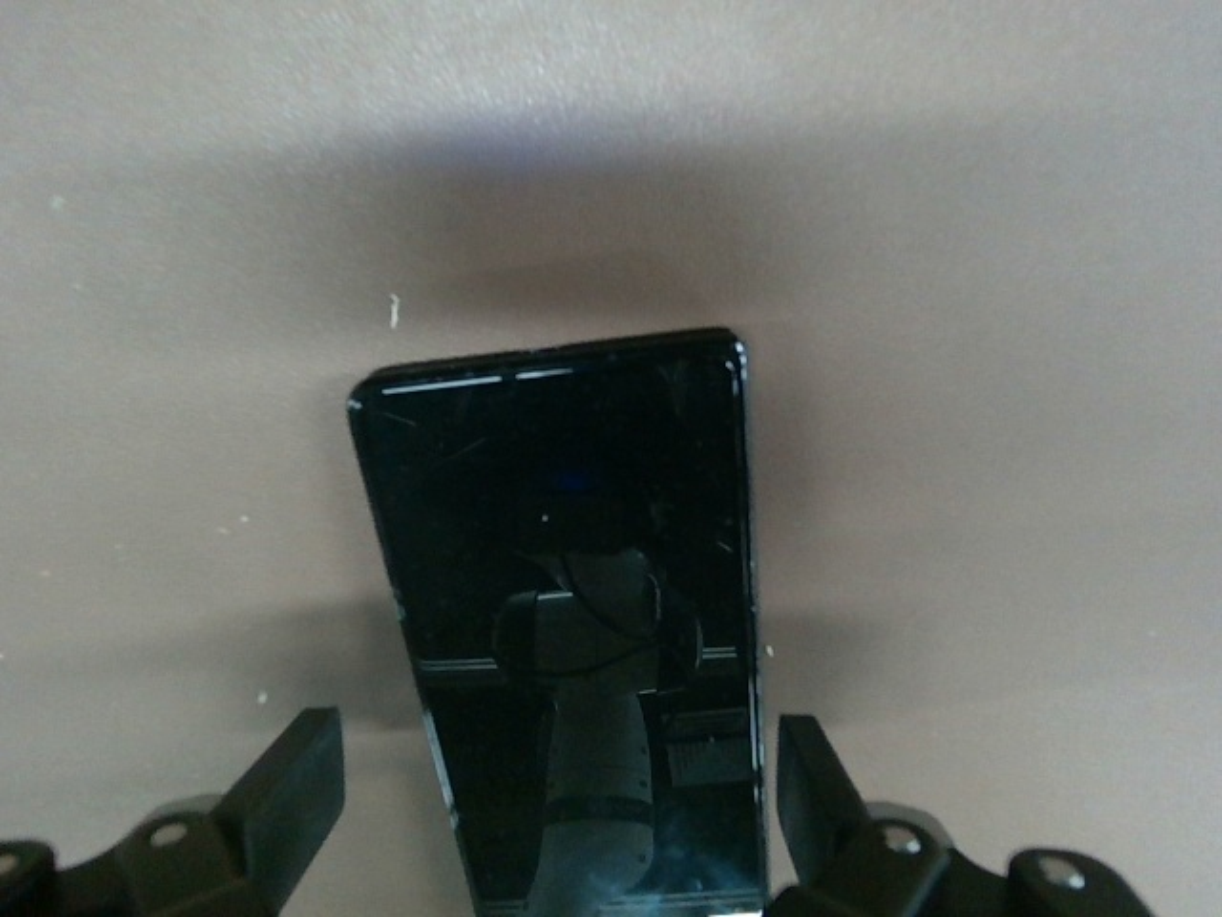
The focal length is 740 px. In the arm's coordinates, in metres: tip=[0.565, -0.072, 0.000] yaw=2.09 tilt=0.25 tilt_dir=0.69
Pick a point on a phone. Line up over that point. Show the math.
Phone: at (562, 495)
Going straight down, the gripper lands at: (567, 730)
Offset right in the image ≈ 0.001 m
Offset up in the image ≈ 0.060 m
Image right, in the arm's axes = (cos(yaw), sin(yaw)) = (cos(2.09), sin(2.09)) = (-0.496, 0.868)
Image up, in the arm's axes = (-sin(yaw), cos(yaw)) = (-0.868, -0.496)
Move = offset right × image right + offset up × image up = 0.001 × (-0.496, 0.868) + 0.060 × (-0.868, -0.496) = (-0.053, -0.029) m
New position = tip + move = (0.565, -0.072) + (-0.053, -0.029) = (0.512, -0.101) m
Length of the move = √((-0.053)² + (-0.029)²) = 0.060 m
Already lined up (within 0.02 m)? 0.060 ≥ 0.02, so no
